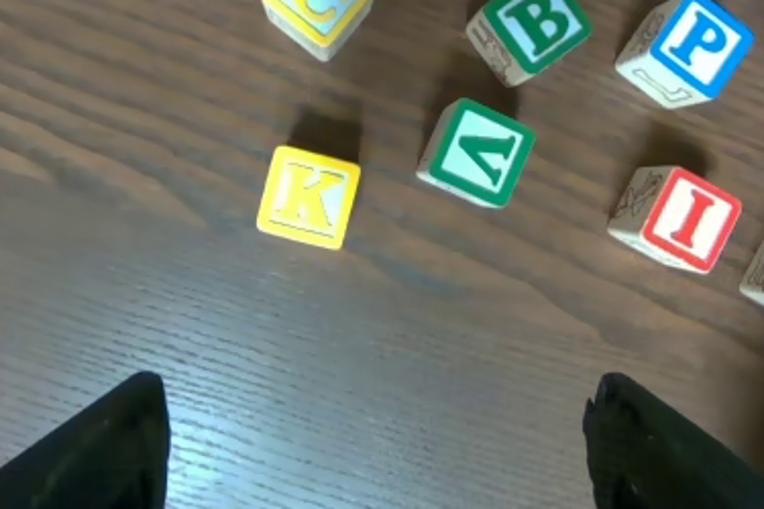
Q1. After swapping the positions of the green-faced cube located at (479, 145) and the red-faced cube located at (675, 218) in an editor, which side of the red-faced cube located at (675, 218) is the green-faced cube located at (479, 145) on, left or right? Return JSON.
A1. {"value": "right"}

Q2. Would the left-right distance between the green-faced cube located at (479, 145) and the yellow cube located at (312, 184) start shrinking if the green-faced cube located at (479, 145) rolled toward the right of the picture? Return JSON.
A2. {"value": "no"}

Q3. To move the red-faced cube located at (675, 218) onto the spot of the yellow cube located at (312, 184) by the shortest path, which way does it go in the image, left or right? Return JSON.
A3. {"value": "left"}

